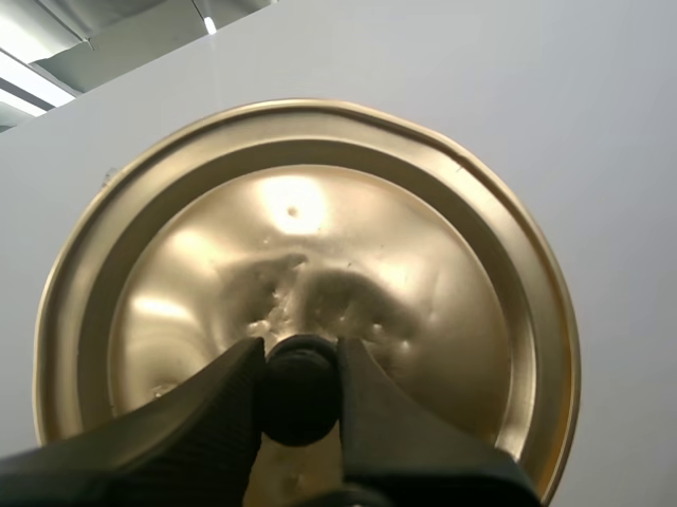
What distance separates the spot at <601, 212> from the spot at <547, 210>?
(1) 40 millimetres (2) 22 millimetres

(1)

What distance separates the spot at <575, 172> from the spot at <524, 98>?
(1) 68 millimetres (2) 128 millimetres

(1)

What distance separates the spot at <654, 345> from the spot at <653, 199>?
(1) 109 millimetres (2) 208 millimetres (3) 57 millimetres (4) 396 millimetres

(1)

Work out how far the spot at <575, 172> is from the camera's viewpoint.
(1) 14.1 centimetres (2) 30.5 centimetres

(2)

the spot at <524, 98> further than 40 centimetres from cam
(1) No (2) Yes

(1)

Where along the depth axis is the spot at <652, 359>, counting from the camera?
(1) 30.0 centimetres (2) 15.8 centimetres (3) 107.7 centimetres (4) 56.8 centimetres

(1)

